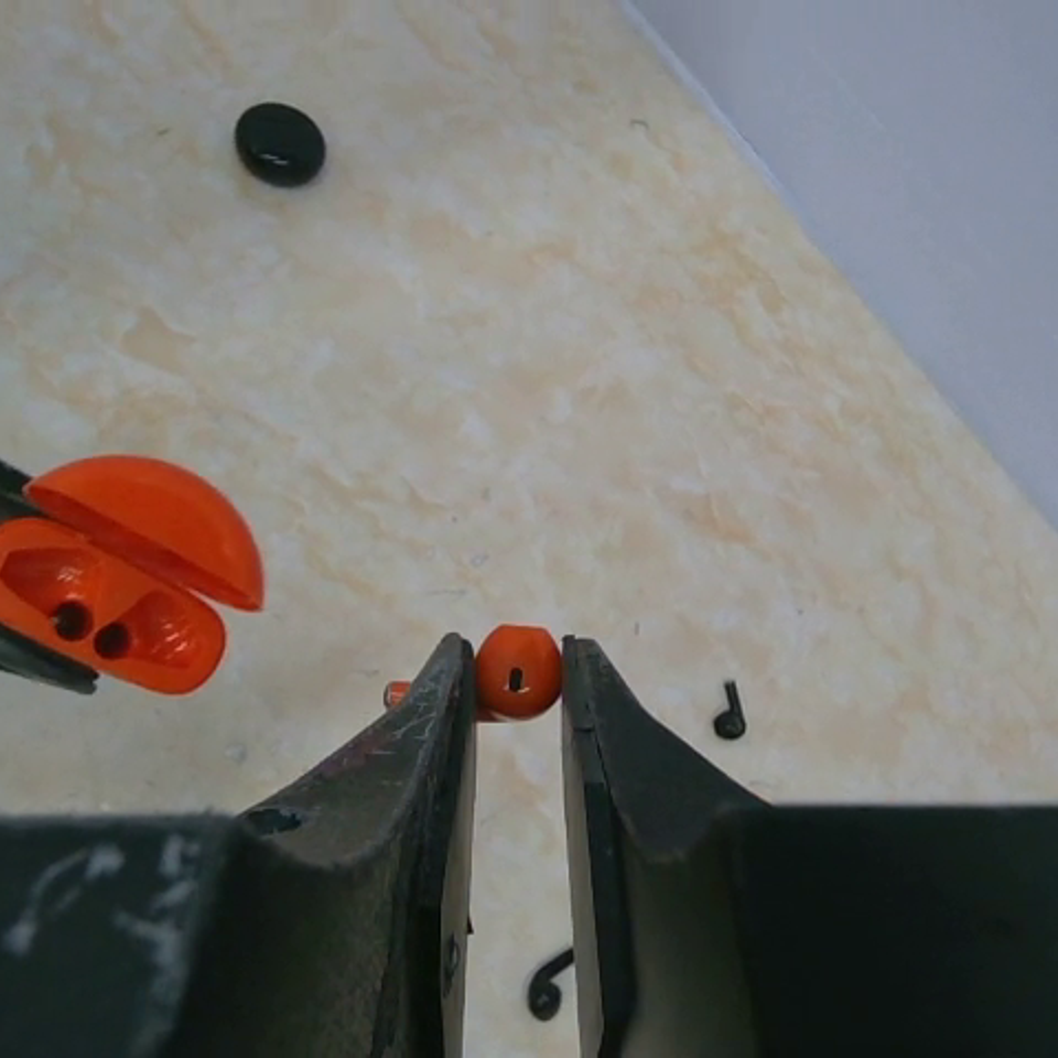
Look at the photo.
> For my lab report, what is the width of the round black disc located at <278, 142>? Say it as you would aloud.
Five centimetres
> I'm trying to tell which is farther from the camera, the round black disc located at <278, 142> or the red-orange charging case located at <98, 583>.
The round black disc
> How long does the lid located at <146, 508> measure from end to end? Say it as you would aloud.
Four centimetres
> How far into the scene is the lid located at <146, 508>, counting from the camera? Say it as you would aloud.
Sixteen centimetres
